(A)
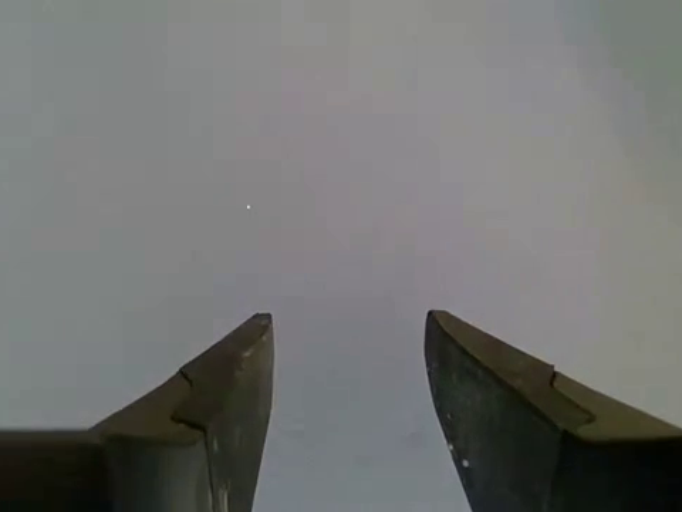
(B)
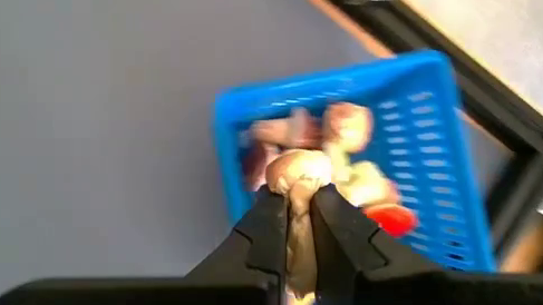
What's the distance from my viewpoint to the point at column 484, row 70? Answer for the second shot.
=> 22.6 centimetres
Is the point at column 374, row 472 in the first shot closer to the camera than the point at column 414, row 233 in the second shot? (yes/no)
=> yes
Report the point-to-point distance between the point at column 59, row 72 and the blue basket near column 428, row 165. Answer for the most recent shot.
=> 21.2 centimetres
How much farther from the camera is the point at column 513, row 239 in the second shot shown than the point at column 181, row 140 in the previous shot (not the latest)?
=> 4.2 centimetres
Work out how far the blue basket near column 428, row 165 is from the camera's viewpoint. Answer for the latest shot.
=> 20.0 centimetres
